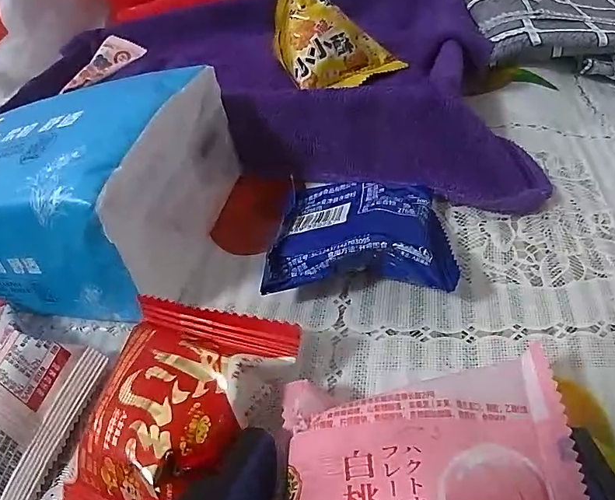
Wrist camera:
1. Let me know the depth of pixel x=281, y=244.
I'd estimate 161 millimetres.
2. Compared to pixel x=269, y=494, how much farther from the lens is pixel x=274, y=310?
Something like 57 millimetres.
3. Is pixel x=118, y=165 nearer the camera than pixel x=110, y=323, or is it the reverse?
Should be pixel x=118, y=165.
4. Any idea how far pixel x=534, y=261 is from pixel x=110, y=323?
154 millimetres or so.
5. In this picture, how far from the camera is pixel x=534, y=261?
Its depth is about 151 millimetres.
